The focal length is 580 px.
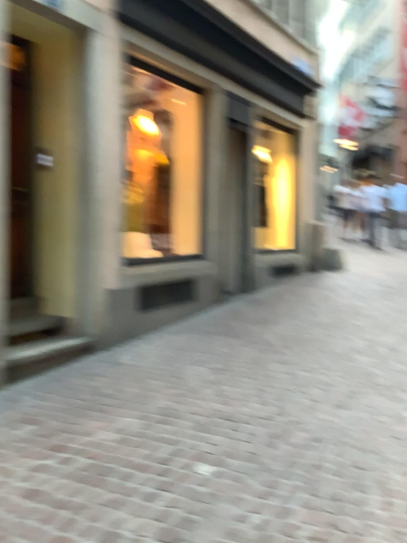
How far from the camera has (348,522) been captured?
228 centimetres

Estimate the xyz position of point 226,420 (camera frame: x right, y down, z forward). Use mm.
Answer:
(128, 834, 3337)

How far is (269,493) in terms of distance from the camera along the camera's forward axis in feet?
8.30

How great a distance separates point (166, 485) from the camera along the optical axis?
2635mm

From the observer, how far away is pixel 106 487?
2627 millimetres

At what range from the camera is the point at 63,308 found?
4956 mm

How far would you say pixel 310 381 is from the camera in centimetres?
392

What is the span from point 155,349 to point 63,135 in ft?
6.40

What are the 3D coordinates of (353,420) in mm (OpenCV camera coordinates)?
(827, 815, 3259)

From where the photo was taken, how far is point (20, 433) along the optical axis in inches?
128

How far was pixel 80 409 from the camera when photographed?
3566 millimetres

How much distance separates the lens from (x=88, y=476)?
2729 millimetres

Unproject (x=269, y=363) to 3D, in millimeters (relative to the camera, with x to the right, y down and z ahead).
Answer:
(492, 678, 4379)
